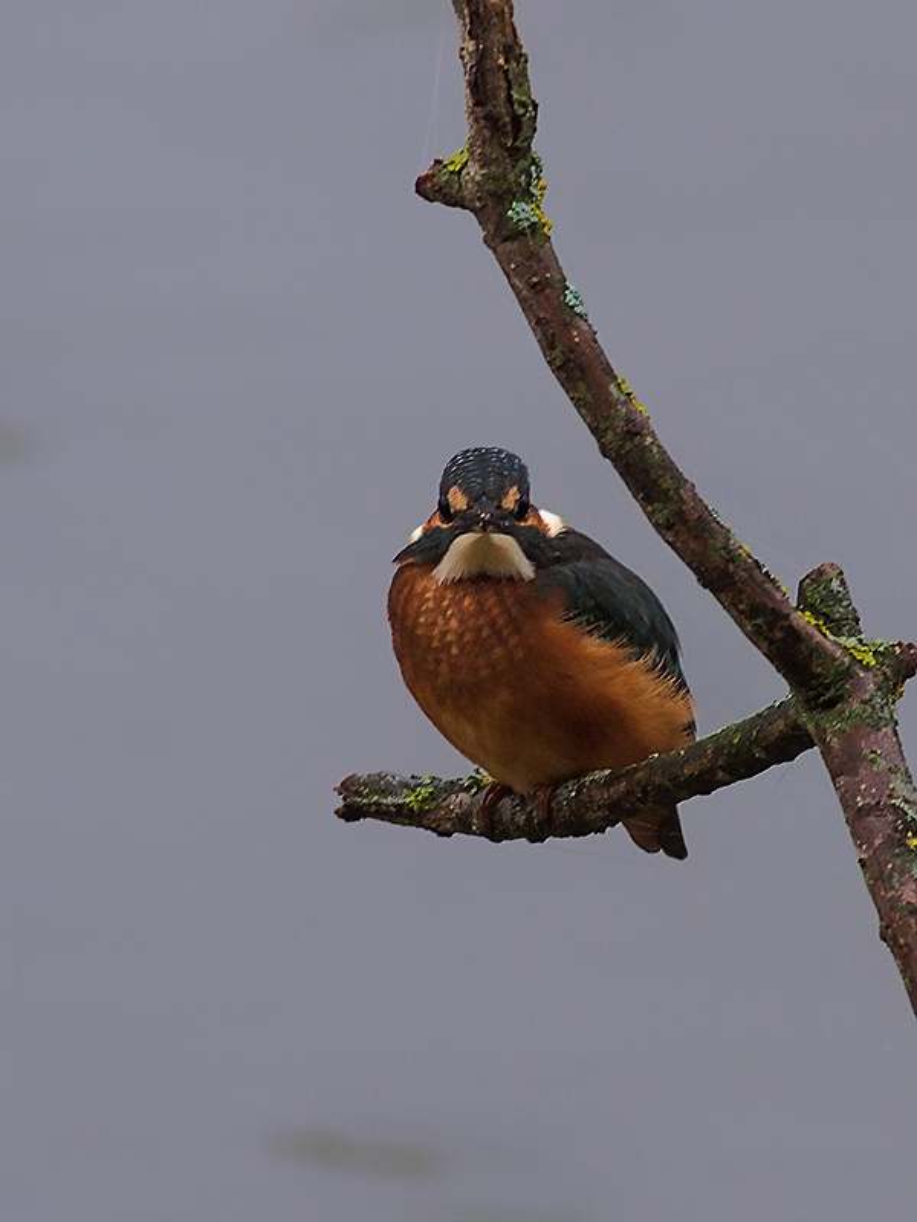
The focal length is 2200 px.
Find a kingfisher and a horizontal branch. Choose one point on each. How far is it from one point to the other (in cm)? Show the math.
Kingfisher: pixel (535, 642), depth ≈ 55.5 cm
Horizontal branch: pixel (589, 790), depth ≈ 53.0 cm
Gap in the image plane ≈ 3.7 cm
Depth gap = 55.5 - 53.0 = 2.5 cm
Total distance = √(gap in the image plane² + depth gap²) = √(3.7² + 2.5²) = 4.5 cm
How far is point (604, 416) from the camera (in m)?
0.410
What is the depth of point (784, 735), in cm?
43.9
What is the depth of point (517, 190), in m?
0.408
